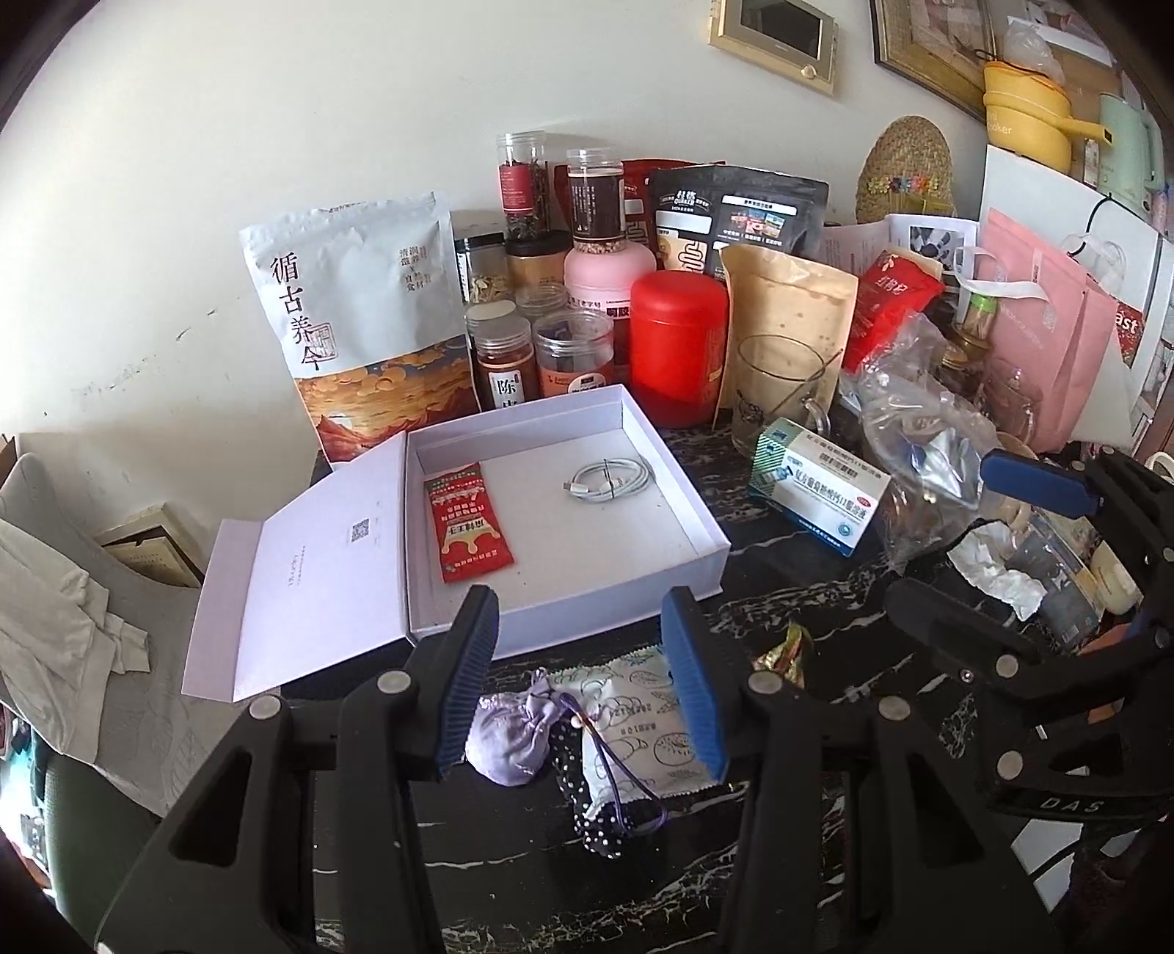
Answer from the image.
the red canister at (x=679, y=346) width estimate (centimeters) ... 10
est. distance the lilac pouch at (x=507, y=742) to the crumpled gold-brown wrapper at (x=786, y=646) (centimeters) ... 17
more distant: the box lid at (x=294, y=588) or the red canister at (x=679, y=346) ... red canister
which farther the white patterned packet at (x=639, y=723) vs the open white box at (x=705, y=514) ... open white box
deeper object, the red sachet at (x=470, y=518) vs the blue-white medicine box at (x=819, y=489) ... red sachet
